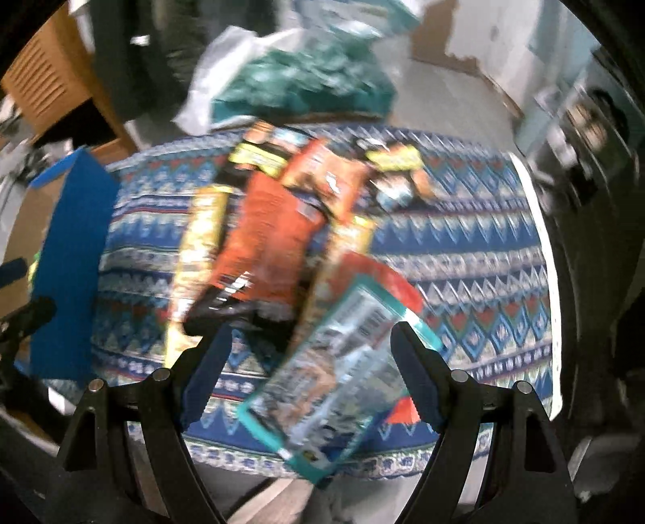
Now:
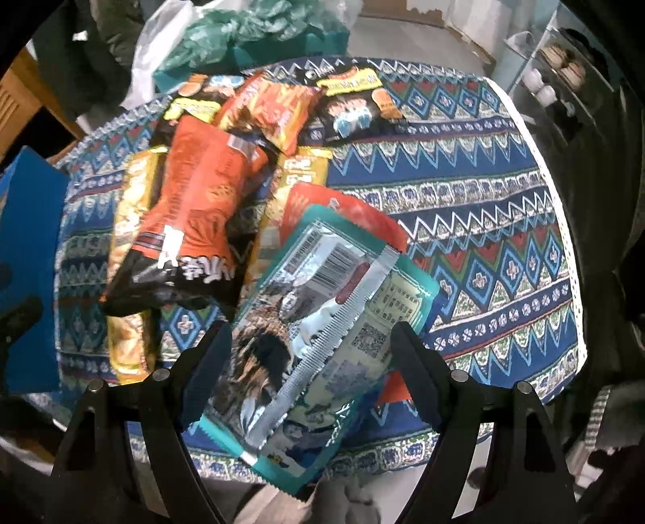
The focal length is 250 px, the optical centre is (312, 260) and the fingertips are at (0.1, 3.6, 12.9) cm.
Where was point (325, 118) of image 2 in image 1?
[372, 189]
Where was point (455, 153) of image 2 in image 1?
[472, 230]
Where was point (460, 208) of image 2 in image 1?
[468, 279]
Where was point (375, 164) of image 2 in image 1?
[407, 236]
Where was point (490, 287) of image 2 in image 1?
[481, 344]
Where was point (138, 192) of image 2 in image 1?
[205, 226]
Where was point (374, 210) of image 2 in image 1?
[401, 278]
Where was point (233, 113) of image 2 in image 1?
[299, 175]
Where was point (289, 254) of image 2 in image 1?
[339, 309]
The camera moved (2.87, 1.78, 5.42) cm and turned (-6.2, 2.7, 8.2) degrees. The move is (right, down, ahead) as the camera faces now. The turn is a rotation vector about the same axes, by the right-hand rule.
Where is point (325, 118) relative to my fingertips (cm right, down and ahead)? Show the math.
Same point in image 1: (372, 189)
Lens distortion: too large to triangulate
Depth ~ 20.2 cm
Right of the camera ~ 1.3 cm
Down from the camera ~ -13.1 cm
From the fingertips = (right, down, depth) - fingertips = (1.3, -13.1, 20.2) - (0.1, 3.6, 12.9) = (1.2, -16.7, 7.3) cm
If I closed now, would that point be between the fingertips? no
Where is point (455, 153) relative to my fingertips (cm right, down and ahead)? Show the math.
Same point in image 1: (472, 230)
Lens distortion: too large to triangulate
Depth ~ 20.9 cm
Right of the camera ~ 14.8 cm
Down from the camera ~ -11.1 cm
From the fingertips = (right, down, depth) - fingertips = (14.8, -11.1, 20.9) - (0.1, 3.6, 12.9) = (14.7, -14.7, 8.0) cm
If I closed now, would that point be between the fingertips? no
